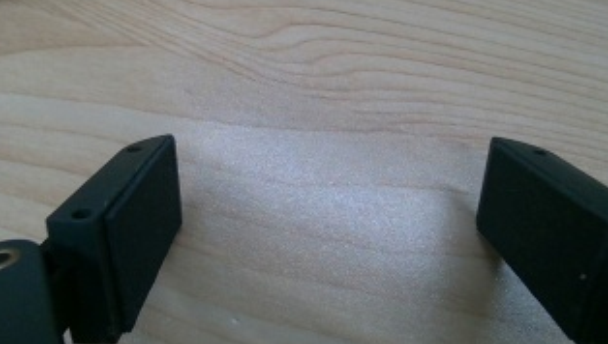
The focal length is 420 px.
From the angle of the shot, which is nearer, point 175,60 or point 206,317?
point 206,317

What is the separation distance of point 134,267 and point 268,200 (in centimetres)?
4.2

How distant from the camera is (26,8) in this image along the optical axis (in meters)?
0.13

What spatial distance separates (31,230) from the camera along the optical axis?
100mm

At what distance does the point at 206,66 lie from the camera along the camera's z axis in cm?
12.2

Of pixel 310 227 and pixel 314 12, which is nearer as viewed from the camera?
pixel 310 227

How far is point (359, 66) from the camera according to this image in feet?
0.40

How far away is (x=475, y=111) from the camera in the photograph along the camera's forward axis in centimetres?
11.8

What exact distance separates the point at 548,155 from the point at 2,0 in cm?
16.3

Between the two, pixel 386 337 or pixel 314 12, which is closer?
pixel 386 337

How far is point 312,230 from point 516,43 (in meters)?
0.09

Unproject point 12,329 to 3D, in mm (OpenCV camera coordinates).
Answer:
(-32, 17, 47)

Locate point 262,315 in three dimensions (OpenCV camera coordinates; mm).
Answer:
(-9, 32, 94)

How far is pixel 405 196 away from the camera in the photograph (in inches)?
4.20

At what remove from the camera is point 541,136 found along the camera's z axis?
0.377 feet

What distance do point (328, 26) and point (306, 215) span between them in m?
0.06

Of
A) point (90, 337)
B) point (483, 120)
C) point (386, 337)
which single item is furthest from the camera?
point (483, 120)

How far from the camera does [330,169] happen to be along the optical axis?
10.9 centimetres

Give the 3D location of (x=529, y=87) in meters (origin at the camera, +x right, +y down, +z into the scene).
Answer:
(0.065, -0.025, 0.122)

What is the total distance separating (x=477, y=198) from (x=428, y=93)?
0.107 feet

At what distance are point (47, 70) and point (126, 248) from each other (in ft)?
0.27

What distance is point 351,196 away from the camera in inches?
4.18

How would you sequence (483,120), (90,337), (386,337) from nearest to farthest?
(90,337) → (386,337) → (483,120)
